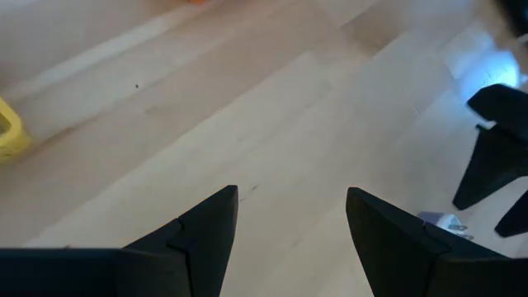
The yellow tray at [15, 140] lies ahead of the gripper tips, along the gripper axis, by 1.9 inches.
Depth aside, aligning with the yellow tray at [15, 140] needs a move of 6.1 inches to the left and 0.4 inches up.
